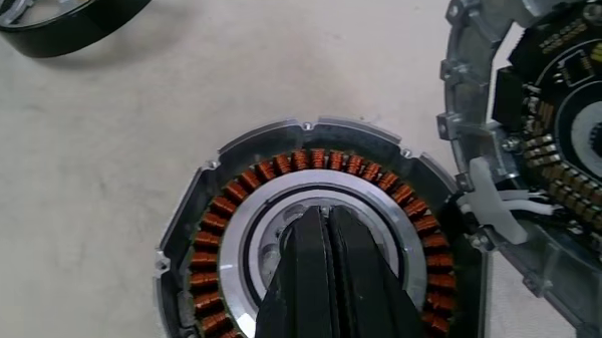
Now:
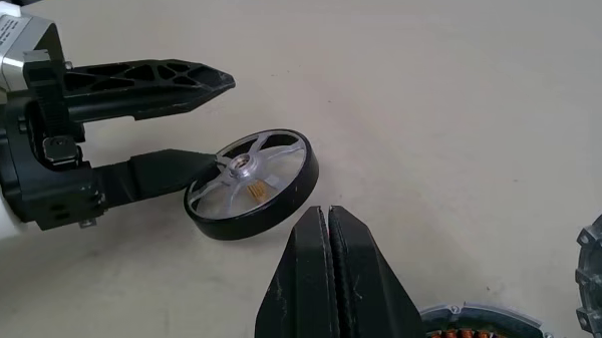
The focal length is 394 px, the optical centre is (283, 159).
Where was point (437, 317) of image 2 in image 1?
[289, 138]
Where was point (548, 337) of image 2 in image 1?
[406, 154]
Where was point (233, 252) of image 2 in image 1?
[64, 78]
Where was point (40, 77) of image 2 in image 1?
out of view
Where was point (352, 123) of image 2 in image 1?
out of view
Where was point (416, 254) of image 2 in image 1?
[287, 81]
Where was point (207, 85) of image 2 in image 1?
out of view
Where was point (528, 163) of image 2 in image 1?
out of view
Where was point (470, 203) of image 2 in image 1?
[358, 31]
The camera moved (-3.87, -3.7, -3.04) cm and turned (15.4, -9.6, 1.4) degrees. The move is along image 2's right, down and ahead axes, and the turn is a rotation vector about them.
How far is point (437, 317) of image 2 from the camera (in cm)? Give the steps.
Same point in image 1: (289, 138)
Lens distortion: small
With the camera's turn undone = (289, 138) rotated by (-15.4, 9.6, -1.4) degrees = (358, 245)
Parallax in x = 358 - 437 = -79 px
Pixels from centre = 358 - 283 = 75 px
Depth = (focal length × move right - pixels from centre × move ahead) / parallax = (394 × (-3.87) - 75 × (-3.04)) / (-79) = (-1524.78 - (-228)) / (-79) = -1296.78 / (-79) = 16.4 cm
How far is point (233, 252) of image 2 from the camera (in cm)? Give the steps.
Same point in image 1: (64, 78)
Lens distortion: small
With the camera's turn undone = (64, 78) rotated by (-15.4, 9.6, -1.4) degrees = (146, 191)
Parallax in x = 146 - 233 = -87 px
Pixels from centre = 146 - 283 = -137 px
Depth = (focal length × move right - pixels from centre × move ahead) / parallax = (394 × (-3.87) - (-137) × (-3.04)) / (-87) = (-1524.78 - 416.48) / (-87) = -1941.26 / (-87) = 22.3 cm
